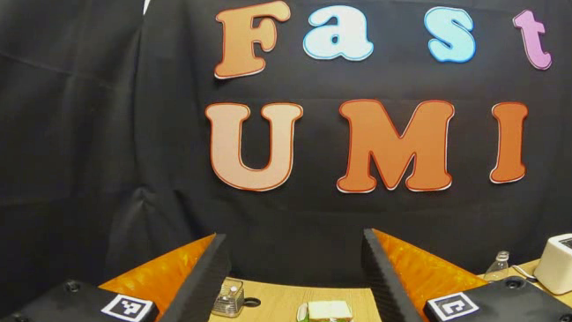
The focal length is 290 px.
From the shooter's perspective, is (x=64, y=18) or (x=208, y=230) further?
(x=208, y=230)

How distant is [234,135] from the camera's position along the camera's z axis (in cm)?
84.3

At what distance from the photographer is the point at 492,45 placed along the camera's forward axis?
641 mm

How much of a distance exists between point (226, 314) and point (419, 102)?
824mm

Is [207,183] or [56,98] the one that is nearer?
[56,98]

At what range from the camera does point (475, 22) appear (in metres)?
0.647

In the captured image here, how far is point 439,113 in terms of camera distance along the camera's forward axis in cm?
70.8

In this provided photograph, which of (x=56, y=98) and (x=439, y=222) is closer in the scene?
(x=56, y=98)

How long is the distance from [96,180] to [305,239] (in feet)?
2.083

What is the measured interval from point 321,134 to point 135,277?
2.385 feet

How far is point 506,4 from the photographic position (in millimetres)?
603

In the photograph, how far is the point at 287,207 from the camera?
2.745 ft

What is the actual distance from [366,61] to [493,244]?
79.5cm

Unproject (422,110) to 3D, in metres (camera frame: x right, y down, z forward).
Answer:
(0.387, -0.147, 0.718)

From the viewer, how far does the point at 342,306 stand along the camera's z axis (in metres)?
0.644

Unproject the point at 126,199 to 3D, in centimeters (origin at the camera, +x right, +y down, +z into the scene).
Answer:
(-49.4, 16.0, 78.2)

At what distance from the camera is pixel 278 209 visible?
33.20 inches

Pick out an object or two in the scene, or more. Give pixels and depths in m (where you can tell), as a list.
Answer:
- appliance [568,263]
- sandwich [326,314]: 0.608 m
